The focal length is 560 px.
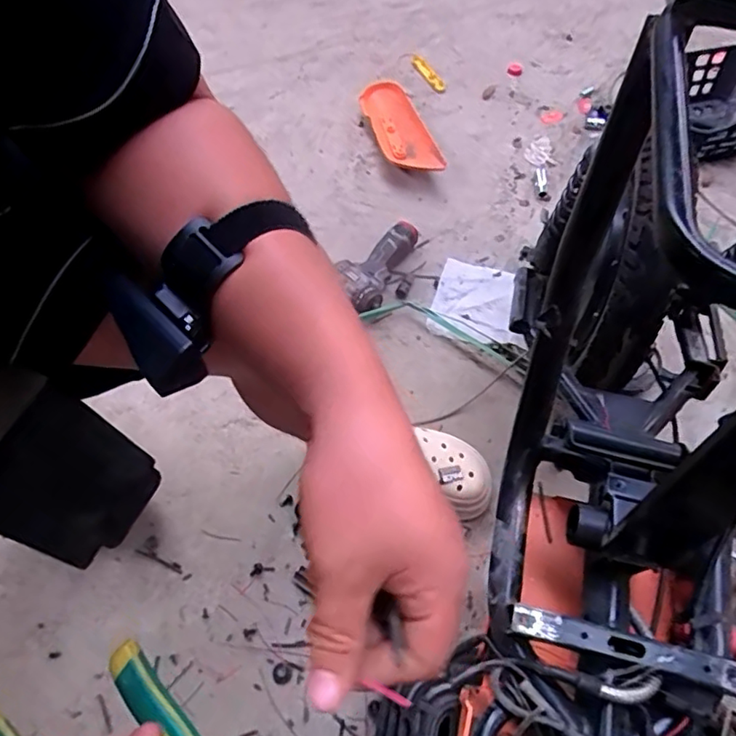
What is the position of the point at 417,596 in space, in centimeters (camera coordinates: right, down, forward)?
(2.1, 9.7, 23.9)

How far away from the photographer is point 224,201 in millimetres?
307

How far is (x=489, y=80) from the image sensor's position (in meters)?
1.337

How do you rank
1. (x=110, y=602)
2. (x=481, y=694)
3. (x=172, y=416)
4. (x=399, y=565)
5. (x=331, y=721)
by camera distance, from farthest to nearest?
(x=172, y=416)
(x=110, y=602)
(x=331, y=721)
(x=481, y=694)
(x=399, y=565)

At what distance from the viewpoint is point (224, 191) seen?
1.010 feet

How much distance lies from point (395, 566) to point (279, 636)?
0.597 m

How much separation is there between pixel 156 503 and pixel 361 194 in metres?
0.735

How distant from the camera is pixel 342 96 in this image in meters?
1.301

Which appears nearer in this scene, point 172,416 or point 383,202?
point 172,416

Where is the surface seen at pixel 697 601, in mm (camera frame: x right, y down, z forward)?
(299, 212, 511)

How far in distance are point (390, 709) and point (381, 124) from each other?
3.661ft

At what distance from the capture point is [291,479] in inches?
34.09

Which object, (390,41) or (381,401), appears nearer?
(381,401)

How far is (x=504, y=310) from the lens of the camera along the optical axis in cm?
98.8

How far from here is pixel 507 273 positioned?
3.447ft

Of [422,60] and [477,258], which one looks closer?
[477,258]

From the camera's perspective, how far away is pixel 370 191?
3.879 ft

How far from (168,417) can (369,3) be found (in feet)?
4.067

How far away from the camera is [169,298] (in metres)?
0.308

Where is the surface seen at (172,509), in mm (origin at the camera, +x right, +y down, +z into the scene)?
(-292, 211, 838)

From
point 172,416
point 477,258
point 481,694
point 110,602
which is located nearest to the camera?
point 481,694

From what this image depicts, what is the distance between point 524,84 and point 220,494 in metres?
1.146

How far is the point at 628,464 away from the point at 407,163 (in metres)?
0.836
